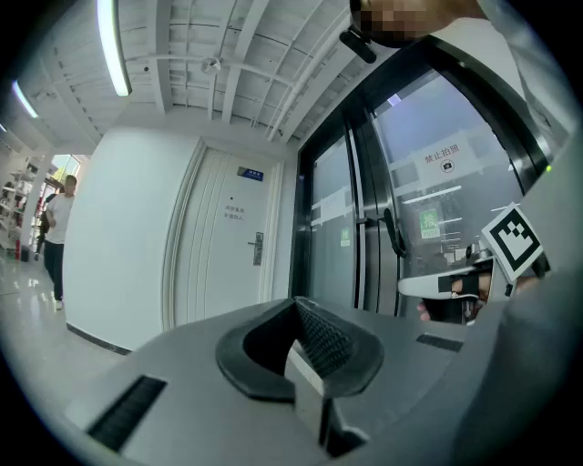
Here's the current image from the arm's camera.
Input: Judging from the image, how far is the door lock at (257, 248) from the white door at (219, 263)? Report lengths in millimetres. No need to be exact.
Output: 387
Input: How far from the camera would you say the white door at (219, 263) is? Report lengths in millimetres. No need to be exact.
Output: 1179
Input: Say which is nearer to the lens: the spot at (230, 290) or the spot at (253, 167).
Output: spot at (230, 290)
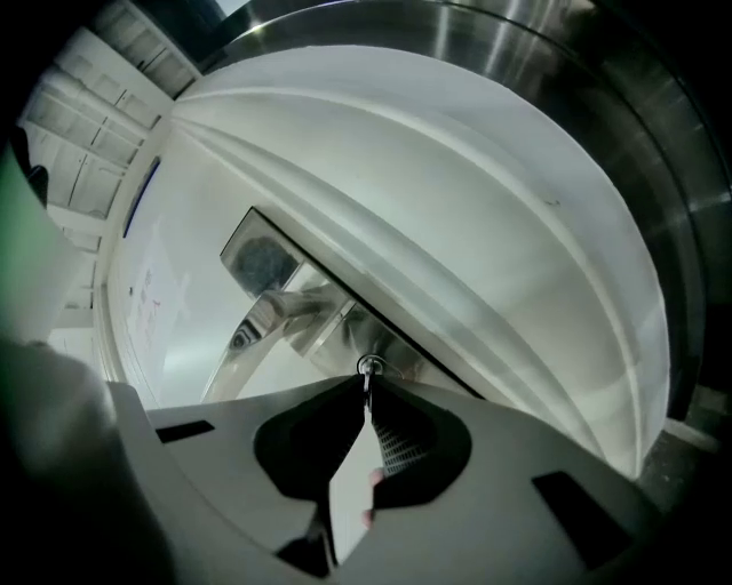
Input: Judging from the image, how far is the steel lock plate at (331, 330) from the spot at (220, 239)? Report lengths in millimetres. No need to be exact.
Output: 173
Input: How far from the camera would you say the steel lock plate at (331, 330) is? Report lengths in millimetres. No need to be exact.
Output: 128
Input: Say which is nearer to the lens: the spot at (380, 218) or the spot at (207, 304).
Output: spot at (380, 218)
